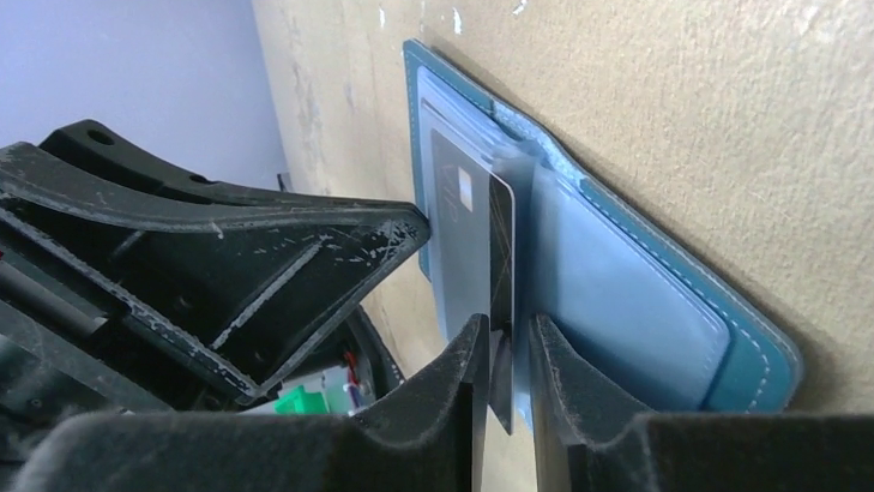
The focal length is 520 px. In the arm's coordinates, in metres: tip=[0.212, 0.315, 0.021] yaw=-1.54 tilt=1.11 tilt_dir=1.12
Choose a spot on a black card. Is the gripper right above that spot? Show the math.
Black card: pixel (501, 255)
Spot straight below the gripper: (508, 322)
Offset right in the image ≈ 0.001 m
Offset up in the image ≈ 0.023 m
Image right, in the arm's axes = (cos(yaw), sin(yaw)) = (cos(-1.54), sin(-1.54)) = (0.031, -1.000)
Image up, in the arm's axes = (-sin(yaw), cos(yaw)) = (1.000, 0.031)
Move = offset right · image right + offset up · image up = 0.001 · (0.031, -1.000) + 0.023 · (1.000, 0.031) = (0.023, 0.000) m
Target = tip + move = (0.212, 0.315) + (0.023, 0.000) = (0.235, 0.315) m
Distance to move = √(0.023² + 0.000²) = 0.023 m
Lined up (within 0.02 m)? 0.023 ≥ 0.02, so no
